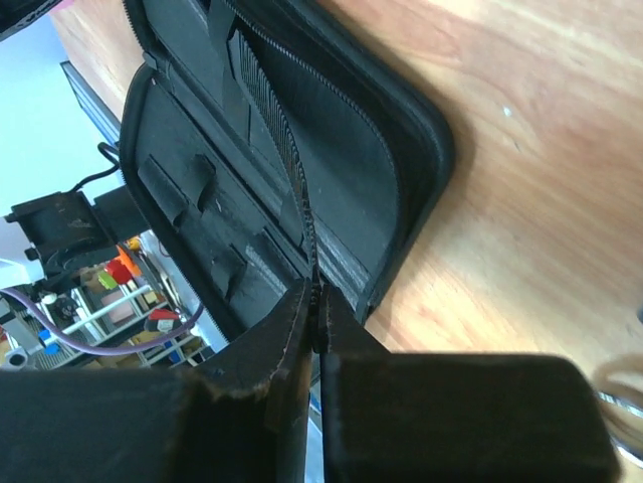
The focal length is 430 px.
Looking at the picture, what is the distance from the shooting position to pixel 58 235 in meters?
0.471

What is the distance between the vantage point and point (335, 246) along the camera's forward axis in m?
0.190

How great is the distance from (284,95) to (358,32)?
0.043 meters

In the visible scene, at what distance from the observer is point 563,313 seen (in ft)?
0.392

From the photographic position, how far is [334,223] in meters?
0.182

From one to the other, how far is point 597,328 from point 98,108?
2.134 feet

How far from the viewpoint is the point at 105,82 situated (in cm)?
47.4

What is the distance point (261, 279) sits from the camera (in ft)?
0.830

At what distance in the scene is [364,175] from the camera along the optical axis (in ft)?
0.491

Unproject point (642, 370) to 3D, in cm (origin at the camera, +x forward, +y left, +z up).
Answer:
(10.7, -8.2, -3.3)

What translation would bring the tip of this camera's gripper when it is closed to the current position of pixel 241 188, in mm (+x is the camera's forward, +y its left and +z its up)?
(93, 43, 47)

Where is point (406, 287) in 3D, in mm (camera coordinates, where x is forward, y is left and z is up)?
(180, -36, -19)

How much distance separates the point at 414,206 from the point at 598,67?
61 mm

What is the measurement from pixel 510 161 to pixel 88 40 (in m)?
0.472

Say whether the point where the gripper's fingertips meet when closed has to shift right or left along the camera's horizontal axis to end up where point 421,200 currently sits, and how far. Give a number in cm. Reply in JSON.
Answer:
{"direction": "right", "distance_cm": 3.1}

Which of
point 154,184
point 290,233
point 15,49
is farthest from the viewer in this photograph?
point 15,49

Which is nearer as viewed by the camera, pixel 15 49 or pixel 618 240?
pixel 618 240

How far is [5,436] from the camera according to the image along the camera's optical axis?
0.031 meters

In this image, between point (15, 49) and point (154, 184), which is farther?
point (15, 49)

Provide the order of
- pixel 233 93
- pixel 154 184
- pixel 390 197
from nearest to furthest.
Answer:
pixel 390 197 < pixel 233 93 < pixel 154 184

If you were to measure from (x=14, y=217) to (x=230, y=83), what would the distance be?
393 mm

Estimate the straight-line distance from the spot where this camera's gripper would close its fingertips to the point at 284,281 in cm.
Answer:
8.9

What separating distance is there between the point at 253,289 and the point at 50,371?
232 millimetres

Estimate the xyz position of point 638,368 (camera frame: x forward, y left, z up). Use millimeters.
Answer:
(108, -82, -33)

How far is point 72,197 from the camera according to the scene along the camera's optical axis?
50.0 centimetres

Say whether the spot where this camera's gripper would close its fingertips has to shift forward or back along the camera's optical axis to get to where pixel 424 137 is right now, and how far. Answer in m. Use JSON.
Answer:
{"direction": "back", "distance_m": 0.030}

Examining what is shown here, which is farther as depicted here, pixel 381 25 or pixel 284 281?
pixel 284 281
